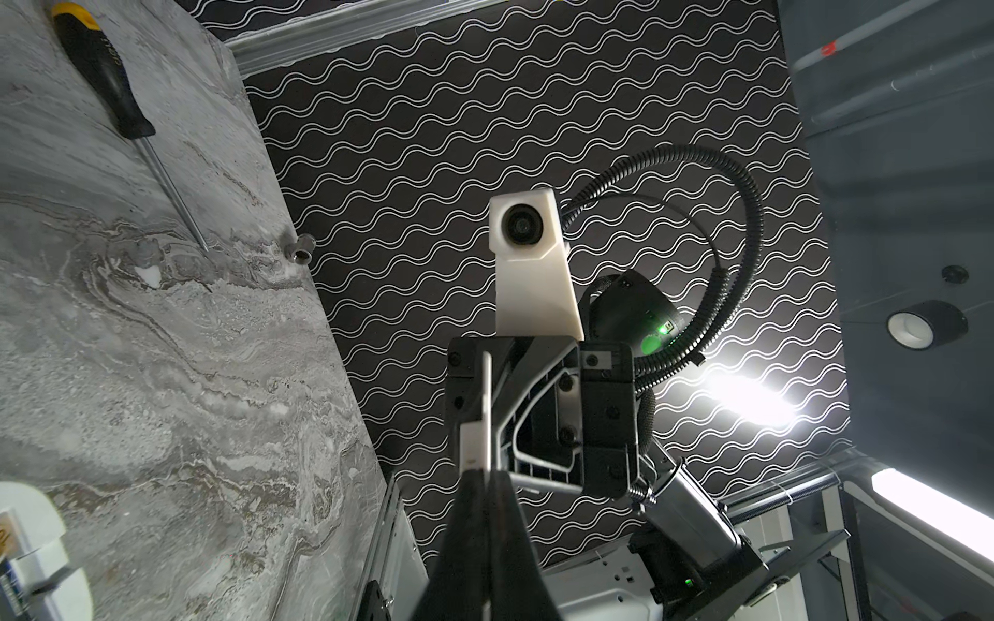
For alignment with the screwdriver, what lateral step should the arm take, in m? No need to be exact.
0.30 m left
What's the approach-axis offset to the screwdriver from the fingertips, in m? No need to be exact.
0.25 m
